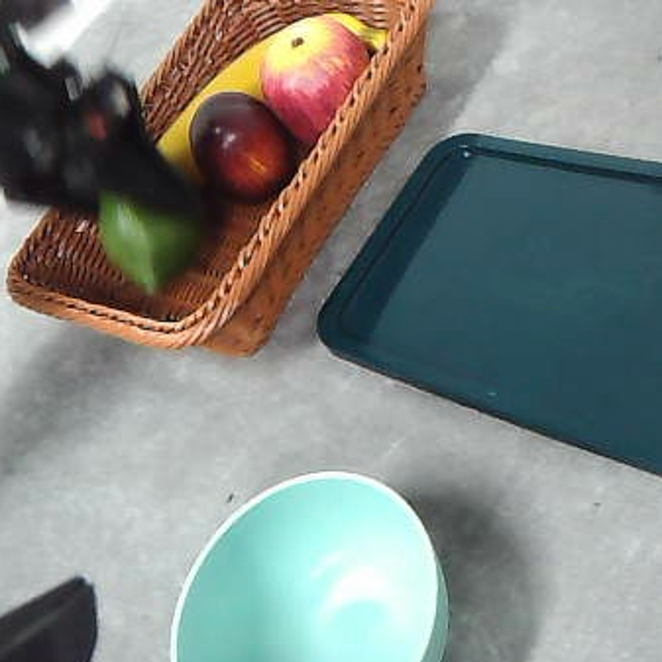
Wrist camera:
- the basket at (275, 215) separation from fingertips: 387 mm.
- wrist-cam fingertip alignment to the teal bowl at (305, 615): 53 mm left, 172 mm down.
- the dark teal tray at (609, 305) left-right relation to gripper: Right.
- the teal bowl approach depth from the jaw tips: 239 mm.
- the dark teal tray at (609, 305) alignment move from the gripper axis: 93 mm right, 46 mm down.
